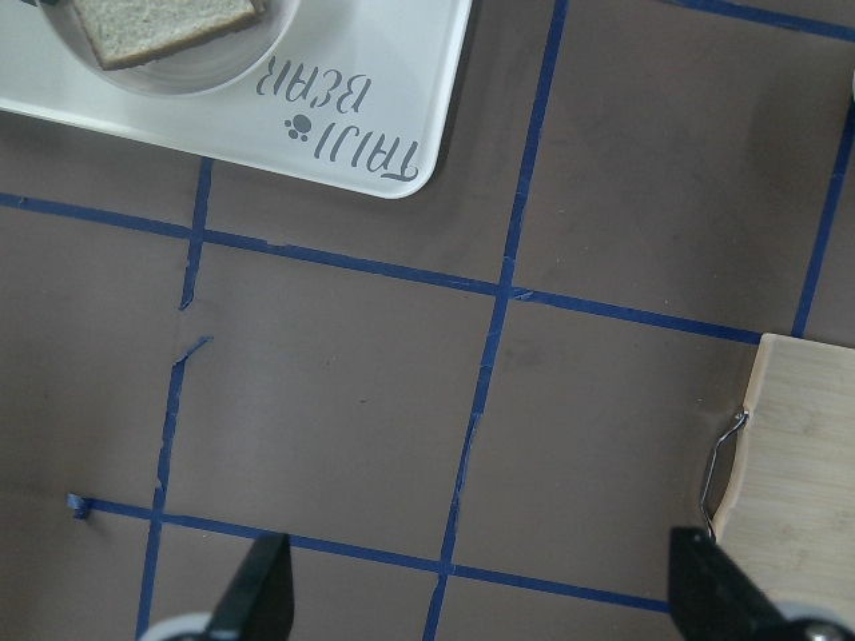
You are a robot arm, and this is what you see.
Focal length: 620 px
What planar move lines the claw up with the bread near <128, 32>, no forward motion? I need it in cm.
left 22.0, up 22.5
